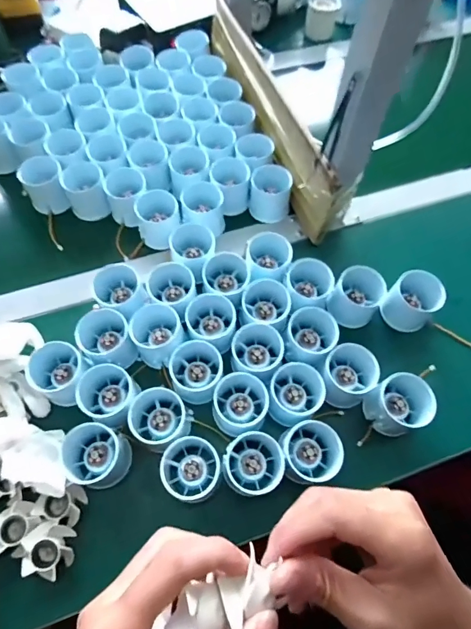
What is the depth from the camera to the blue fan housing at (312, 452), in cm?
37.1
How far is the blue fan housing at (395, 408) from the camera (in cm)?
39.0
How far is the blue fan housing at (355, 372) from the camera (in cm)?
40.0
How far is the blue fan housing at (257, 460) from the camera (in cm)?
37.4
